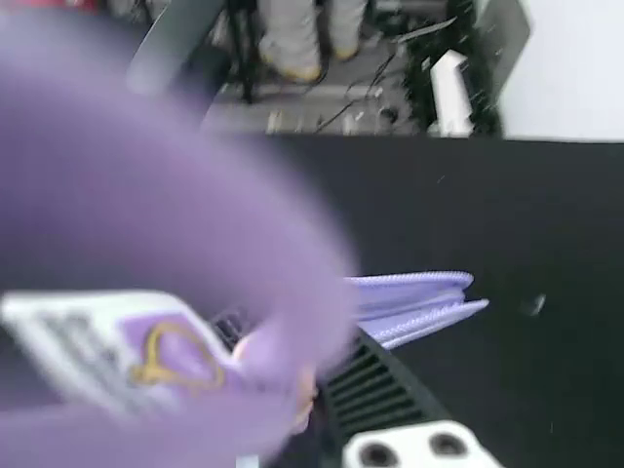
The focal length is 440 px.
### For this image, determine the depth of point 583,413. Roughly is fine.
31 cm.

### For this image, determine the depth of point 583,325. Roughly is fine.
33 cm.

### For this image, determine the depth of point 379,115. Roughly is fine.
128 cm.

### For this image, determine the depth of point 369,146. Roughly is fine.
41 cm.

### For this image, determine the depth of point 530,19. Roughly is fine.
83 cm.

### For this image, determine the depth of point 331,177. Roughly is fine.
40 cm.

